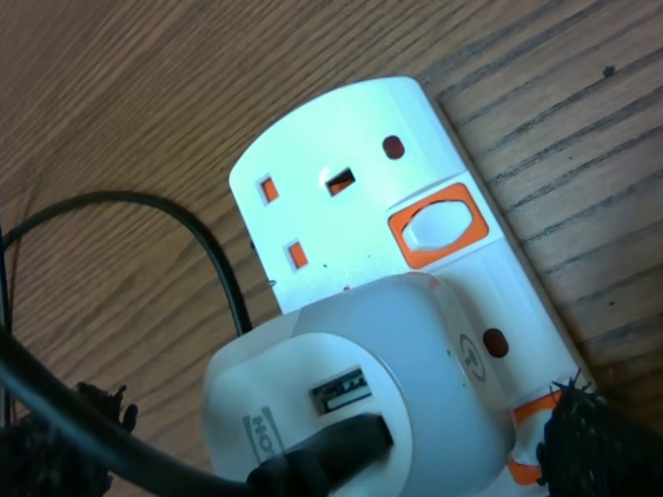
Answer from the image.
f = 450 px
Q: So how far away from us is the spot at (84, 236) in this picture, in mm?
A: It's roughly 224 mm from the lens.
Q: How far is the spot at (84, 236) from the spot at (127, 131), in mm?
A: About 59 mm, straight-line.
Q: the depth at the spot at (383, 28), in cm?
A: The camera is 14.4 cm from the spot at (383, 28).
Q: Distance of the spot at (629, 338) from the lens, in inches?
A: Maybe 4.4 in.
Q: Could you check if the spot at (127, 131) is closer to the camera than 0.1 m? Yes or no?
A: no
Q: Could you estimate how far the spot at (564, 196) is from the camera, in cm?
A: Somewhere near 11.8 cm.
